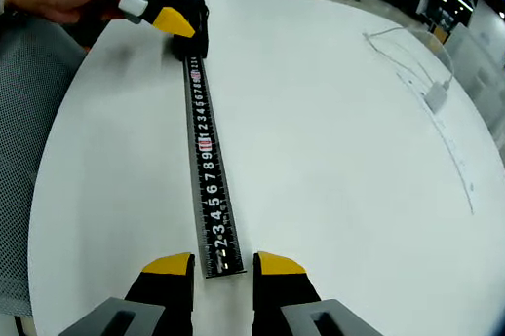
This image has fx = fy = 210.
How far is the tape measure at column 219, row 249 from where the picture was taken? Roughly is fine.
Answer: About 12 cm
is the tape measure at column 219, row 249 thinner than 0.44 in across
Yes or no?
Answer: No
